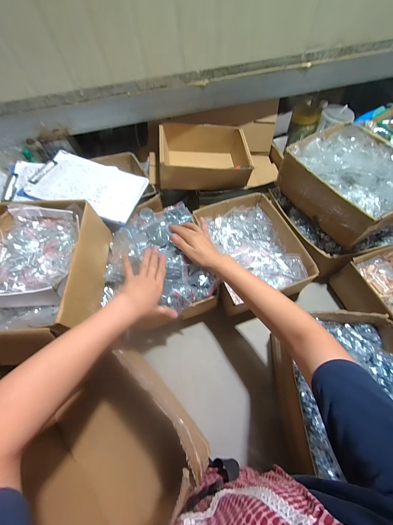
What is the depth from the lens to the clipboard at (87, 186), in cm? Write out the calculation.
Edges: (12, 170), (141, 197)
True size parallel to the image plane ≈ 40.1 cm
Apparent size = √((141 - 12)² + (197 - 170)²) = 132 px
Focal length ≈ 210 px
Depth = focal length × true size / apparent size = 210 × 40.1 / 132 = 63.8 cm
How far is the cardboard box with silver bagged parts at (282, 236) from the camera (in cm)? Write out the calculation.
Edges: (261, 193), (295, 299)
True size parallel to the image plane ≈ 33.9 cm
Apparent size = √((295 - 261)² + (299 - 193)²) = 111 px
Depth = focal length × true size / apparent size = 210 × 33.9 / 111 = 64.1 cm
